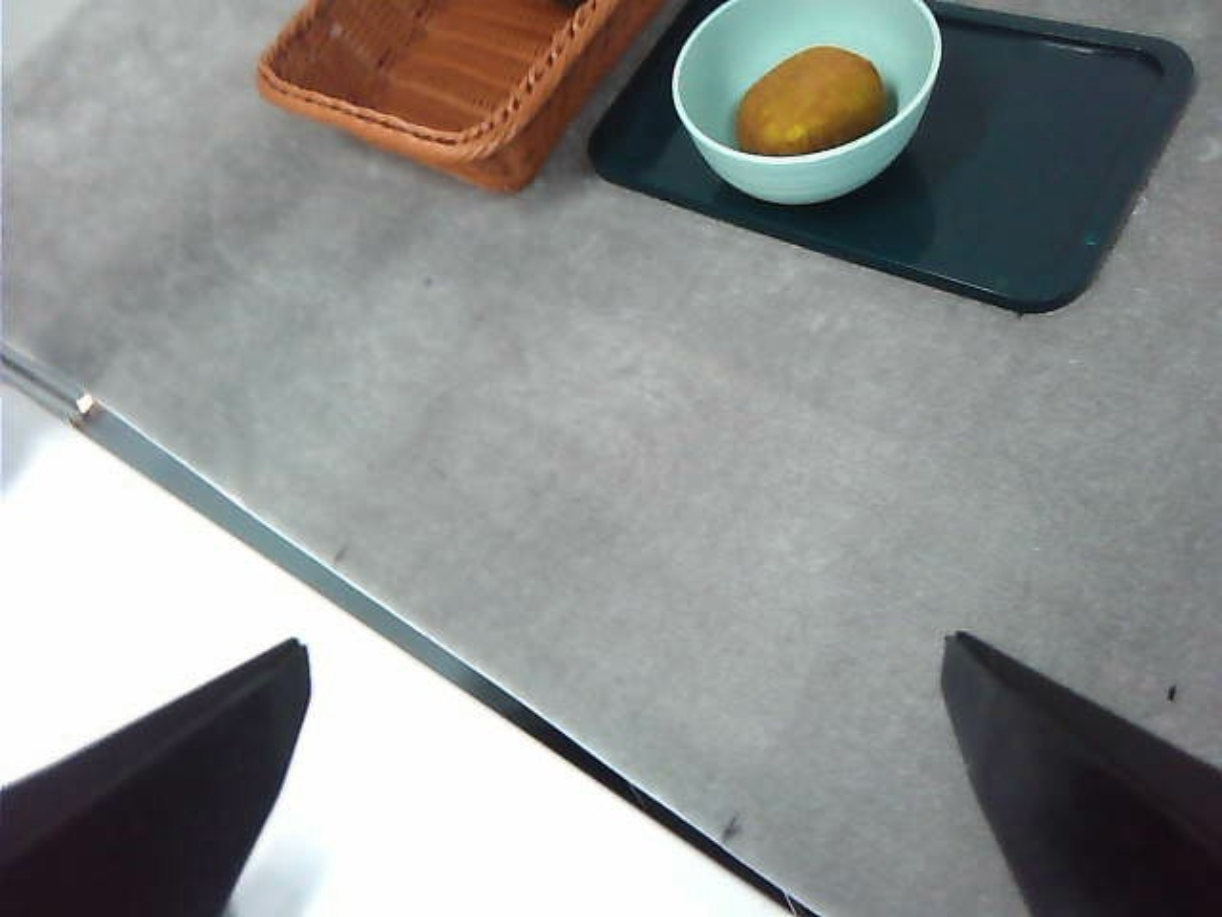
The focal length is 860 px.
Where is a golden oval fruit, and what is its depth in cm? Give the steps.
Position in the image: (812, 100)
Opposite edges: (736, 126), (880, 78)
Apparent size = √((880 - 736)² + (126 - 78)²) = 152 px
Real size ≈ 6.8 cm
Distance = focal length · real size / apparent size = 860 · 6.8 / 152 = 38.5 cm
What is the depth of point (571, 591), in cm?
37.5
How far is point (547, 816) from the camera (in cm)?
33.6
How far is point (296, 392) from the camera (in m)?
0.468
